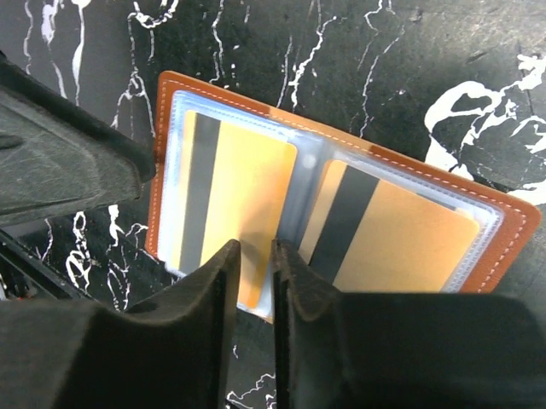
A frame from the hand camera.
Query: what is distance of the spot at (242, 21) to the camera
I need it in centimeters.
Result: around 13.5 centimeters
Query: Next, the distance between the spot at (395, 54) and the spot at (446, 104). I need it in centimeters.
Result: around 2.4 centimeters
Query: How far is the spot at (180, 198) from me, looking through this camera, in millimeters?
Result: around 166 millimeters
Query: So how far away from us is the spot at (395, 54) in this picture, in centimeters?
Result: around 11.3 centimeters
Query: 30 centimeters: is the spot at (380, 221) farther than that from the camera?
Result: no
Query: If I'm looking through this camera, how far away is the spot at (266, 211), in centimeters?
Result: around 14.5 centimeters
